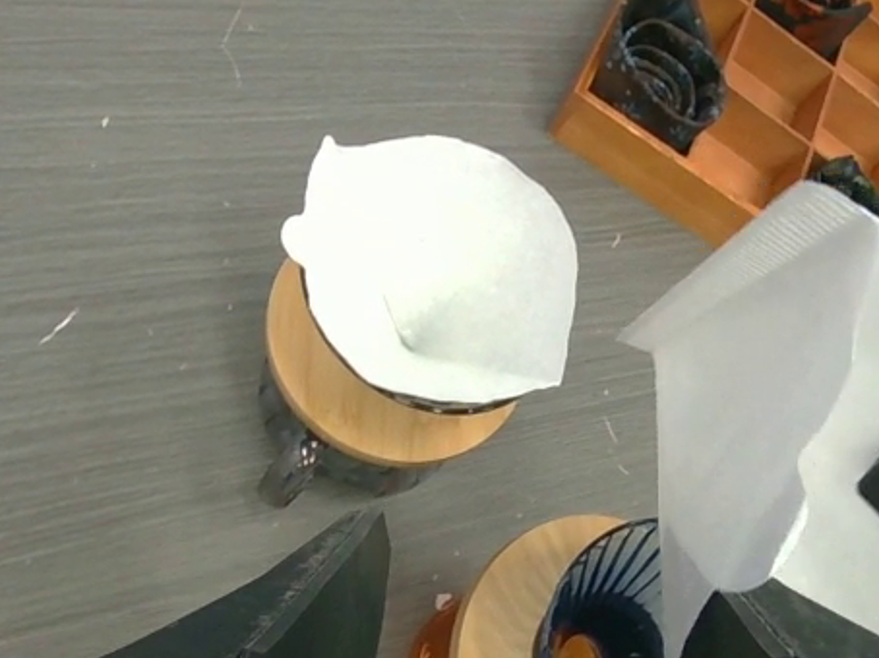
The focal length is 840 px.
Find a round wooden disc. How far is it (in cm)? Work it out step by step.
Position in the image: (394, 434)
Edge pixels: (265, 322), (465, 452)
Apparent span = sqrt((465 - 265)^2 + (452 - 322)^2) = 239 px
Real span: about 10.1 cm
Depth = focal length * real span / apparent span = 840 * 10.1 / 239 = 35.5 cm
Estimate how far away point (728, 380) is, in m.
0.130
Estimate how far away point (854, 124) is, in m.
0.669
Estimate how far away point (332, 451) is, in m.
0.384
